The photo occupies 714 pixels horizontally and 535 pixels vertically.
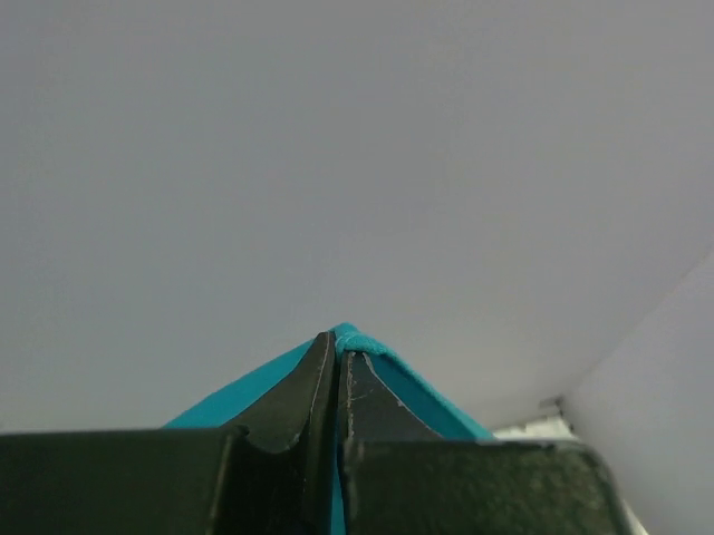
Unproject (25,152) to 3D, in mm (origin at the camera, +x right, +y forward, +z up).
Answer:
(-175, 222, 62)

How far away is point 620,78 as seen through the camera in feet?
1.075

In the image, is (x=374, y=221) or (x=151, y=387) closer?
(x=374, y=221)

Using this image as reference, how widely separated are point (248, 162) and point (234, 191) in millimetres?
22

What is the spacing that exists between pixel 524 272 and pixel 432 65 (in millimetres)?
269

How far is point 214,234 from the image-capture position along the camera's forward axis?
0.296m

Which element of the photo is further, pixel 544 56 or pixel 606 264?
pixel 606 264

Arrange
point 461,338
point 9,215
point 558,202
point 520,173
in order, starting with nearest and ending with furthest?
point 9,215 → point 520,173 → point 558,202 → point 461,338

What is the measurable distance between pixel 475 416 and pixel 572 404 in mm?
228

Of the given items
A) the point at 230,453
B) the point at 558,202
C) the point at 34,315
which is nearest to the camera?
the point at 230,453

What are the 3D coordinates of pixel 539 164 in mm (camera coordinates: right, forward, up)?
(146, 360, 89)

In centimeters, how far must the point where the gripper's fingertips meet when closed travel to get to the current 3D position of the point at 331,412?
6.3

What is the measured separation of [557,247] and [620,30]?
0.212m

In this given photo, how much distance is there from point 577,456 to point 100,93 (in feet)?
0.844

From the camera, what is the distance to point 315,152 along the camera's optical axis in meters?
0.280

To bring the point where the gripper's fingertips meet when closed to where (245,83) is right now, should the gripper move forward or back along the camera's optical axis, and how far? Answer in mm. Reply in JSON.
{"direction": "forward", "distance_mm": 88}

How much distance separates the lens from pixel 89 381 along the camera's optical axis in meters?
0.349

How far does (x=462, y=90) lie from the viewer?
287 mm

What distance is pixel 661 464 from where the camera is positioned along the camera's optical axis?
65.9cm

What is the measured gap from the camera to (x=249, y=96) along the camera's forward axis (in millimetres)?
242

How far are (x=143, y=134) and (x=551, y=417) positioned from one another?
0.765 metres

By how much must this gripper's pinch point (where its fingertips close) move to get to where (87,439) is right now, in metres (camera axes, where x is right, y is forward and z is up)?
(-0.013, -0.115, 0.012)

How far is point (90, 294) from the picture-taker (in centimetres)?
29.4

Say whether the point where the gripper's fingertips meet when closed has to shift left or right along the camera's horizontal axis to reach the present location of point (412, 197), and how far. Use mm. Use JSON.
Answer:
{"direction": "right", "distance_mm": 45}

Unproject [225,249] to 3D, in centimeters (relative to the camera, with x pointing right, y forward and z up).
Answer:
(-9.8, 30.8, 1.6)

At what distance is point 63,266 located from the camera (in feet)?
0.895

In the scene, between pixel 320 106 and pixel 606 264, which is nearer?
pixel 320 106
